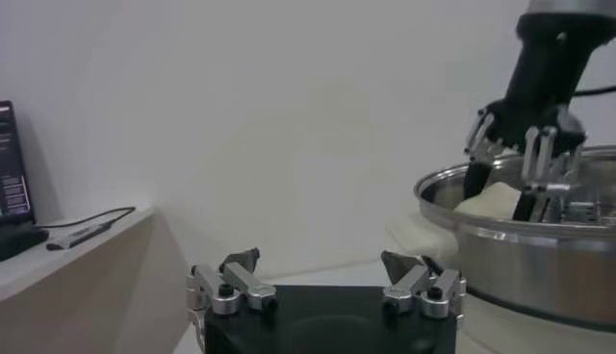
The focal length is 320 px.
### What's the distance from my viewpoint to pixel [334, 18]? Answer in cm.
59.7 cm

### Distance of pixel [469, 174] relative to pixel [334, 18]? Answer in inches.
15.9 in

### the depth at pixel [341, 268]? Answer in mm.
675 mm

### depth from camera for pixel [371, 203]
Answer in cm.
66.4 cm

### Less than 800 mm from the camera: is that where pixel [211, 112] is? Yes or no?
Yes

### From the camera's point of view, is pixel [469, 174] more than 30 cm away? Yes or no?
Yes

